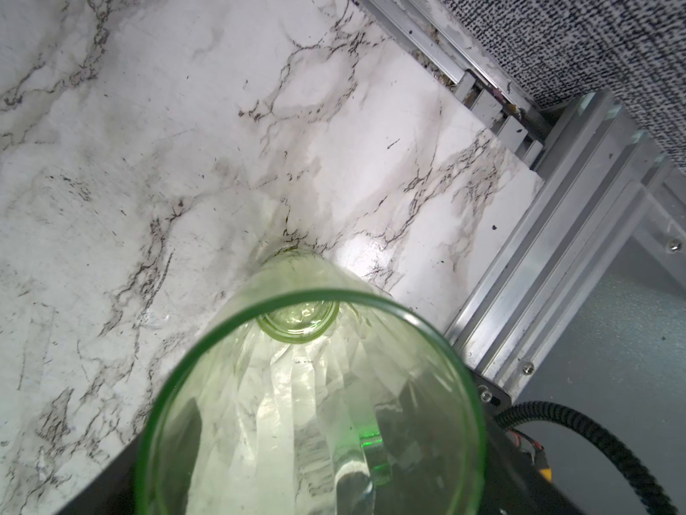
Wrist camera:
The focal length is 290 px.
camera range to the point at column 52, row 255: 6.3 in
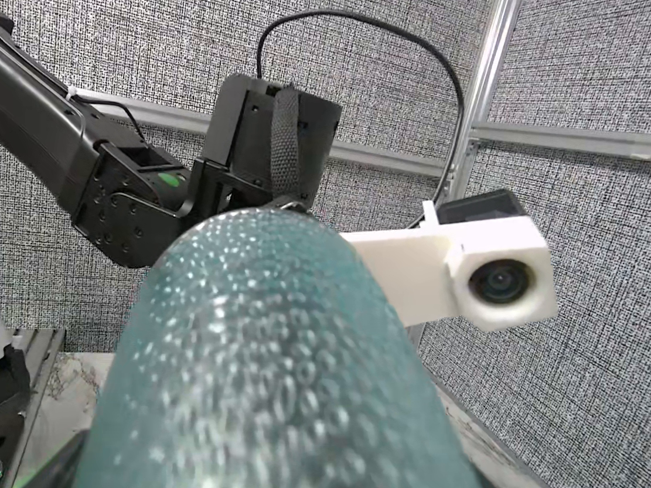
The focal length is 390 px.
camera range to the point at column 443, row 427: 2.8 in
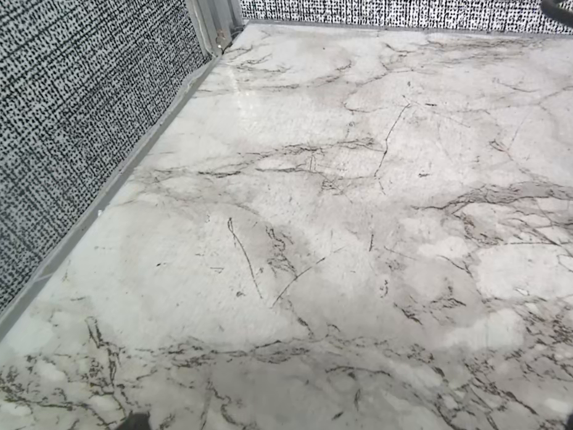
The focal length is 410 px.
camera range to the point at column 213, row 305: 9.1 in
